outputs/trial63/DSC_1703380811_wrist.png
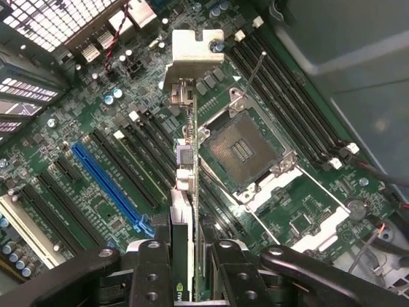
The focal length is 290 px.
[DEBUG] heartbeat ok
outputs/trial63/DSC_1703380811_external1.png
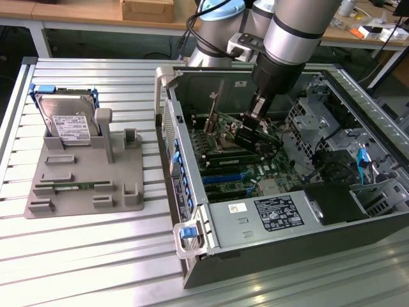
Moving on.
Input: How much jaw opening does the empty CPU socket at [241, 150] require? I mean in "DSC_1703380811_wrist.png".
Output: 4.7 cm
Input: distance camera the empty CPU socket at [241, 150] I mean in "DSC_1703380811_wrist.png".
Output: 26.8 cm
